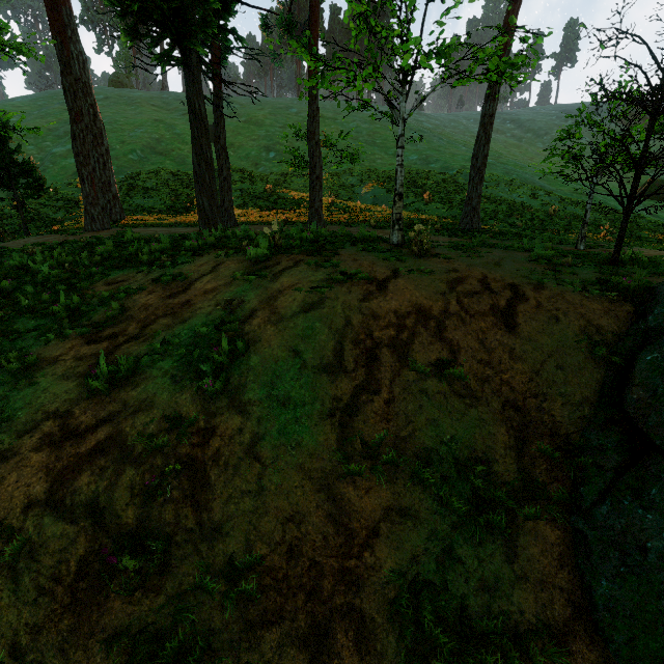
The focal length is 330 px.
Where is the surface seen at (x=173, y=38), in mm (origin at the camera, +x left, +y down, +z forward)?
(5447, -10090, 11430)

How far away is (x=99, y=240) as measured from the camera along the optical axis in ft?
42.4

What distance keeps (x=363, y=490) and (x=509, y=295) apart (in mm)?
4121

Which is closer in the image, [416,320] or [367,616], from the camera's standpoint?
[367,616]

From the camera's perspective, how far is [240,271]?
714cm

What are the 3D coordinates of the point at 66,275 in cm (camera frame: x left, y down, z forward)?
(730, -156, 915)

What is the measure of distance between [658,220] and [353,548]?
37.3m

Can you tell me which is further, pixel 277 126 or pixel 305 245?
pixel 277 126

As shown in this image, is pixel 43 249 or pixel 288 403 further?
pixel 43 249

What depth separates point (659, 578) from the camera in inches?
137

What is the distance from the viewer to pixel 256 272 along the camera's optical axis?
22.3 ft

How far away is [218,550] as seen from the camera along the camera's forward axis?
12.7 ft

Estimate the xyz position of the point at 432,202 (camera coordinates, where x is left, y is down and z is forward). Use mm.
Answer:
(-7421, -9575, 24609)

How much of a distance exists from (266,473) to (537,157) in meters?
82.2

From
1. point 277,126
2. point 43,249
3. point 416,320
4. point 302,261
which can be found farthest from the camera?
point 277,126

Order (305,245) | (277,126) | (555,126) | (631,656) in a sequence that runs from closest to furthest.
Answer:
1. (631,656)
2. (305,245)
3. (277,126)
4. (555,126)

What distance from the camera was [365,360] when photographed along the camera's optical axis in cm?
494

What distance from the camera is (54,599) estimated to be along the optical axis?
345 centimetres

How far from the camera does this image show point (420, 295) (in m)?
5.76

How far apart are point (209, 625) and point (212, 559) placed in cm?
62

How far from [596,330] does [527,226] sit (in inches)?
767

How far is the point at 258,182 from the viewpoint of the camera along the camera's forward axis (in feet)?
101

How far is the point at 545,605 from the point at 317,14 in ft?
65.0
